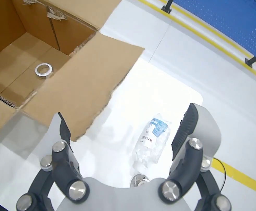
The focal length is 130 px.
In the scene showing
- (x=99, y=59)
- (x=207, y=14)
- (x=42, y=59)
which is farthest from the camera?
(x=207, y=14)

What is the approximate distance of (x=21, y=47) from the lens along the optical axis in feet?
1.31

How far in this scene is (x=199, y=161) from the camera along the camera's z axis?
2.76 inches

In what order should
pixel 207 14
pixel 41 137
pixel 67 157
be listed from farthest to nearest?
pixel 207 14
pixel 41 137
pixel 67 157

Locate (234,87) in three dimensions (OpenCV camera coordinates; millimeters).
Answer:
(1377, -227, 1525)

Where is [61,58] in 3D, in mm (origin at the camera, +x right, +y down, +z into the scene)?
(-226, -158, 417)

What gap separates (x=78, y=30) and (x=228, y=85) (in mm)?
1839

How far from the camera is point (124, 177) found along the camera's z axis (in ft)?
1.13

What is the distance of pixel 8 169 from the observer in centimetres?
29.4

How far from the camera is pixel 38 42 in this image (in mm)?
415

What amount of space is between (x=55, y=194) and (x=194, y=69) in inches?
64.69

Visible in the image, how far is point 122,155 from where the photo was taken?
362 mm

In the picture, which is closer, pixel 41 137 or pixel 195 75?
pixel 41 137

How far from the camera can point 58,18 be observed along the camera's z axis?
29.7 centimetres

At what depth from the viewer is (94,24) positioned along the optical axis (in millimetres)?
286

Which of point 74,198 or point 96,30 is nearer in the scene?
point 74,198

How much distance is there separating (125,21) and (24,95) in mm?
1540

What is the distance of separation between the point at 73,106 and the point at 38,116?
54mm

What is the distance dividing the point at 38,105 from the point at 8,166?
0.22m

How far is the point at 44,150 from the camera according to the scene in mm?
84

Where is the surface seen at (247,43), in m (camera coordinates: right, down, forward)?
(1.716, -0.880, 1.601)

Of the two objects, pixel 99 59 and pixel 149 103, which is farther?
pixel 149 103

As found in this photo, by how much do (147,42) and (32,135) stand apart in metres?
1.47
